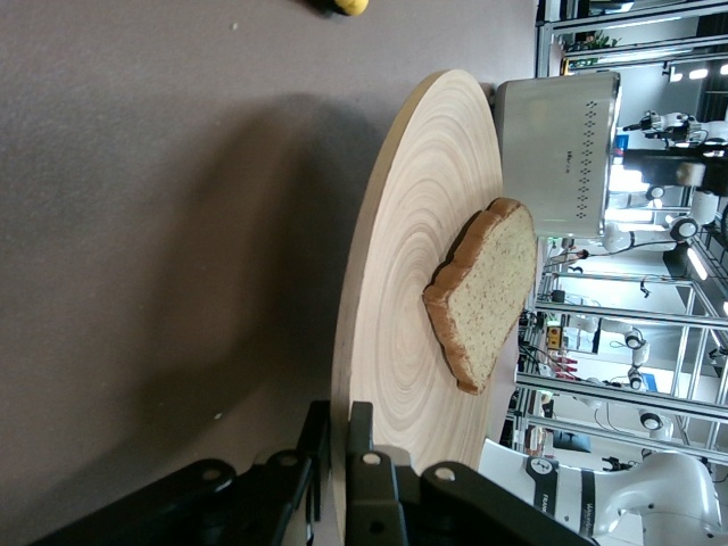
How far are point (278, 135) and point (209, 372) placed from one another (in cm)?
11.2

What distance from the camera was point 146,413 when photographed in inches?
6.04

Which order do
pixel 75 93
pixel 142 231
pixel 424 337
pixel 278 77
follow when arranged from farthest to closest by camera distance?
pixel 424 337, pixel 278 77, pixel 142 231, pixel 75 93

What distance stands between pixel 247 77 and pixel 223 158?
3.9cm

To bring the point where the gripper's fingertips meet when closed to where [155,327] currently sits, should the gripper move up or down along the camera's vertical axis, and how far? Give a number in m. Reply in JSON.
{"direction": "up", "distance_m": 0.045}

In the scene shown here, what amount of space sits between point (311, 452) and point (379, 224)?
0.08 meters

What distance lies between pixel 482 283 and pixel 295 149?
0.15 m

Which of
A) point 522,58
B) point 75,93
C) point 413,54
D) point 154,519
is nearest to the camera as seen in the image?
point 154,519

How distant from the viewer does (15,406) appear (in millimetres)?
116

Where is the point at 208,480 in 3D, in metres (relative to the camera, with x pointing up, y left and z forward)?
(-0.050, 0.039, 0.107)

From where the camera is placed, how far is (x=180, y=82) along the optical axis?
0.16 metres

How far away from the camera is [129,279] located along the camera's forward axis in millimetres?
143

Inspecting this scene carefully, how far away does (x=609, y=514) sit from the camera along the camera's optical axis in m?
0.76

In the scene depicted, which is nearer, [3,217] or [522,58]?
[3,217]

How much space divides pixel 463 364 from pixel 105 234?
0.758 feet

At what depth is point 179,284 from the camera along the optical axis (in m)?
0.16

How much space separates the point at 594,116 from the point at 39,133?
65.7 cm

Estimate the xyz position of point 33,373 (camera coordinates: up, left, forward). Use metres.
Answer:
(-0.026, 0.091, 0.119)

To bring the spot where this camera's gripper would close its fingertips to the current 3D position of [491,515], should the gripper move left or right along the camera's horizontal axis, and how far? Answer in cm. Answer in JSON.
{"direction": "right", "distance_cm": 3.7}

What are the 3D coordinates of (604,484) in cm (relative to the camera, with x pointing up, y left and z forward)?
(-37.0, -42.6, 78.5)

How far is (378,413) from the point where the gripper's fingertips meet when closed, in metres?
0.06

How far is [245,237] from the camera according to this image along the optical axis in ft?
0.63

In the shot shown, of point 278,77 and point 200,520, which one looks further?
point 278,77

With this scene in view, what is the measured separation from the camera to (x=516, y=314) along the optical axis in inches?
14.63

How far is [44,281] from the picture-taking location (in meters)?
0.12

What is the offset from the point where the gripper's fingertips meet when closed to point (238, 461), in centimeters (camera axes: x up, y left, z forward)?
(-2.1, 4.9, 3.6)

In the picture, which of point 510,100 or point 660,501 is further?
point 660,501
